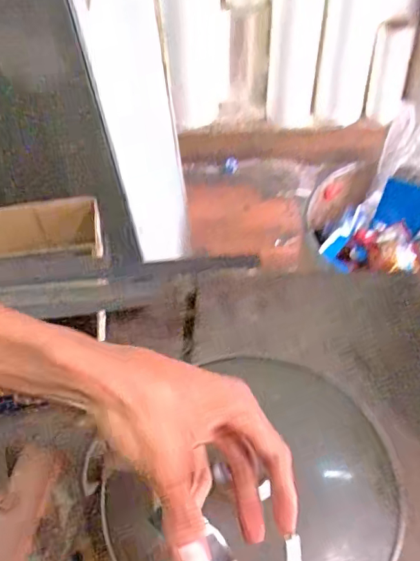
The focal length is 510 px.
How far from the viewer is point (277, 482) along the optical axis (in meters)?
0.298

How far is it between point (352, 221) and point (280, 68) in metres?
1.034

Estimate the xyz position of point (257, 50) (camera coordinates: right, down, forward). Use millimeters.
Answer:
(170, -824, 1892)

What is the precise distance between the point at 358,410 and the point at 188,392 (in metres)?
0.266

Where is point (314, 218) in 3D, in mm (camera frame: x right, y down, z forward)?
(236, -138, 1151)

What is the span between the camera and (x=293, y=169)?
1897 mm

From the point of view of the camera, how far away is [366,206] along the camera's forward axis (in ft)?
3.686

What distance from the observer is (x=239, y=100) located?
2056 millimetres

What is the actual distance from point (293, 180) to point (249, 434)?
171.3cm

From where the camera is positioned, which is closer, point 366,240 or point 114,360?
point 114,360

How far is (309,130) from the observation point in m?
1.900

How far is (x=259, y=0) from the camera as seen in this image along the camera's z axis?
177.0 cm

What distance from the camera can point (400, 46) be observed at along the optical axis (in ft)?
5.847

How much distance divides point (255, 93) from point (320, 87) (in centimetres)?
25.7

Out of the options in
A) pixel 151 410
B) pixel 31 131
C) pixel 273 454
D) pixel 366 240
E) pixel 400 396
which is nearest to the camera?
pixel 151 410

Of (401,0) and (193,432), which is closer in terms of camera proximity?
(193,432)

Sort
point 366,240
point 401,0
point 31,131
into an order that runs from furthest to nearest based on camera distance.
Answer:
point 401,0 > point 366,240 > point 31,131

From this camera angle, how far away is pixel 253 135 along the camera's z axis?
6.220ft

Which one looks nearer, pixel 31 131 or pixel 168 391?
pixel 168 391

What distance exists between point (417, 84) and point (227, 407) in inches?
82.01

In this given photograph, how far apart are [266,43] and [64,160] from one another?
133.1 centimetres

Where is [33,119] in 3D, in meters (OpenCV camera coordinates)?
(-0.240, -0.217, 0.710)

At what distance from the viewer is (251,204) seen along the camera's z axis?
1.933 m
